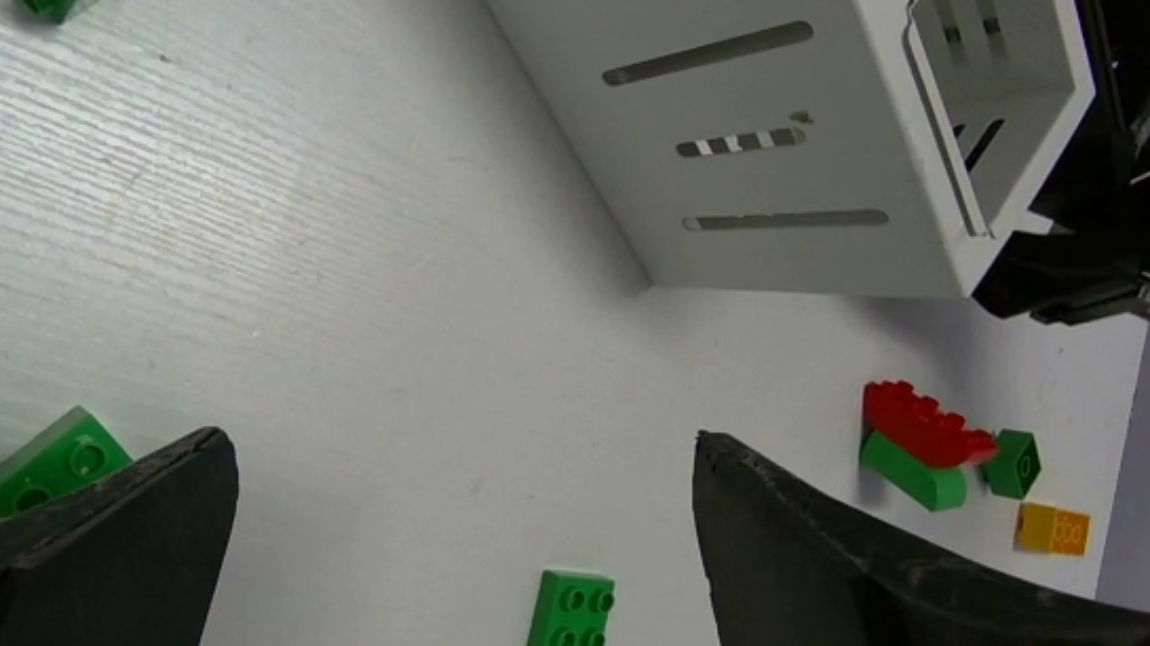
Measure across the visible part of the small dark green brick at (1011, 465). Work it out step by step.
Real span ≈ 4.4 cm
Endpoints: (996, 494), (1029, 433)
Span in the image = √((1029 - 996)² + (494 - 433)²) = 69 px
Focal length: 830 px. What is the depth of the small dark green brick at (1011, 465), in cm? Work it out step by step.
Depth = focal length × real span / span in the image = 830 × 4.4 / 69 = 52.9 cm
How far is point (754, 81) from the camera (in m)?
0.237
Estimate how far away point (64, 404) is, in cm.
22.3
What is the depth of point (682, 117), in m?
0.265
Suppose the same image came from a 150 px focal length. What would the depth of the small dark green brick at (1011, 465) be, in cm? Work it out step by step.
Depth = focal length × real span / span in the image = 150 × 4.4 / 69 = 9.6 cm
